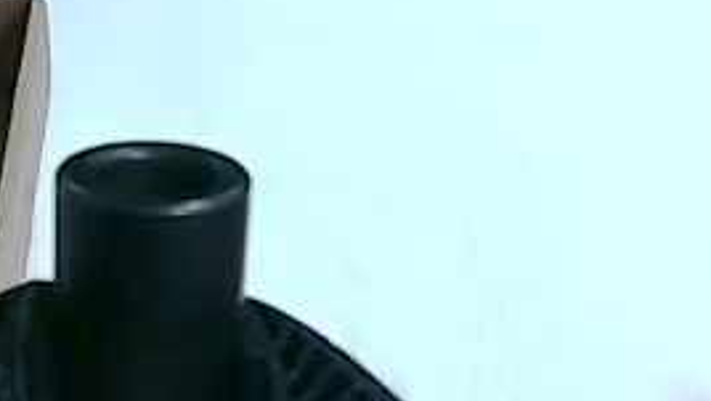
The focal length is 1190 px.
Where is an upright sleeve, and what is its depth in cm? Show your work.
Pixel: (149, 272)
Opposite edges: (53, 333), (244, 350)
Apparent size = √((244 - 53)² + (350 - 333)²) = 192 px
Physical size ≈ 2.2 cm
Depth = focal length · physical size / apparent size = 1190 · 2.2 / 192 = 13.6 cm
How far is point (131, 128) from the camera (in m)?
0.415
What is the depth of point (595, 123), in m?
0.420
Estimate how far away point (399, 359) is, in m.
0.369
